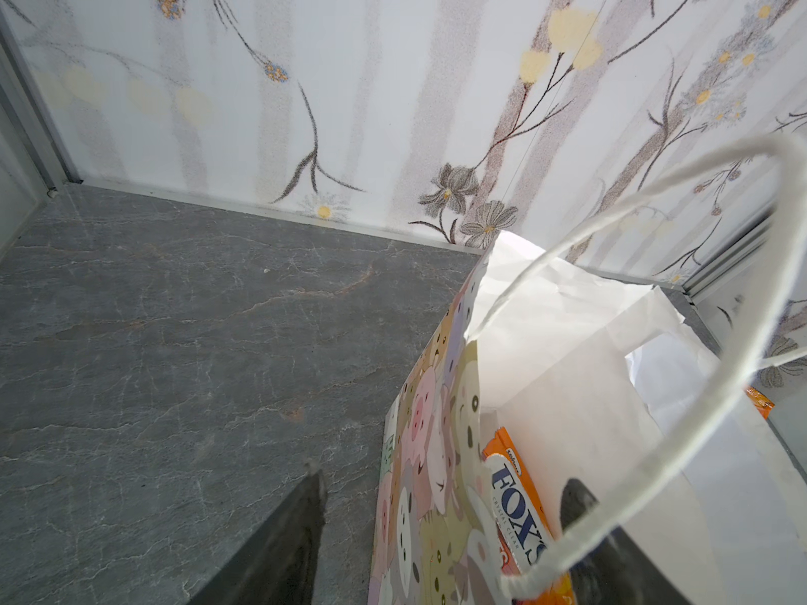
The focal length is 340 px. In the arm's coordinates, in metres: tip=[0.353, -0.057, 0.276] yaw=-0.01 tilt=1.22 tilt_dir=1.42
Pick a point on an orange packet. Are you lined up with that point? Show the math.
Orange packet: at (518, 509)
Where the gripper would land, going straight down: (326, 580)
Offset right in the picture ≈ 0.138 m
Offset up in the picture ≈ 0.039 m
Picture right, in the arm's axes = (cos(yaw), sin(yaw)) = (cos(-0.01), sin(-0.01)) = (1.000, -0.010)
Picture up, in the arm's axes = (-sin(yaw), cos(yaw)) = (0.010, 1.000)
Move = offset right · picture right + offset up · picture up = 0.138 · (1.000, -0.010) + 0.039 · (0.010, 1.000) = (0.138, 0.038) m
New position = tip + move = (0.353, -0.057) + (0.138, 0.038) = (0.491, -0.019) m
Distance to move = √(0.138² + 0.038²) = 0.143 m
Lined up (within 0.02 m)? 0.143 ≥ 0.02, so no
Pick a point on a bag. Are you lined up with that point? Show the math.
Bag: at (565, 356)
Where the gripper would land, going straight down: (326, 580)
Offset right in the picture ≈ 0.138 m
Offset up in the picture ≈ 0.121 m
Picture right, in the arm's axes = (cos(yaw), sin(yaw)) = (cos(-0.01), sin(-0.01)) = (1.000, -0.010)
Picture up, in the arm's axes = (-sin(yaw), cos(yaw)) = (0.010, 1.000)
Move = offset right · picture right + offset up · picture up = 0.138 · (1.000, -0.010) + 0.121 · (0.010, 1.000) = (0.139, 0.120) m
New position = tip + move = (0.353, -0.057) + (0.139, 0.120) = (0.492, 0.063) m
Distance to move = √(0.139² + 0.120²) = 0.184 m
Lined up (within 0.02 m)? 0.184 ≥ 0.02, so no
